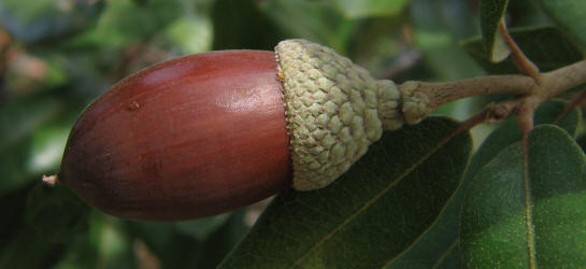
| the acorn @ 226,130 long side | 1.4 in |
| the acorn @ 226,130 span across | 0.6 in |
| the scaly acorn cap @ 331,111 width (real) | 0.5 in |
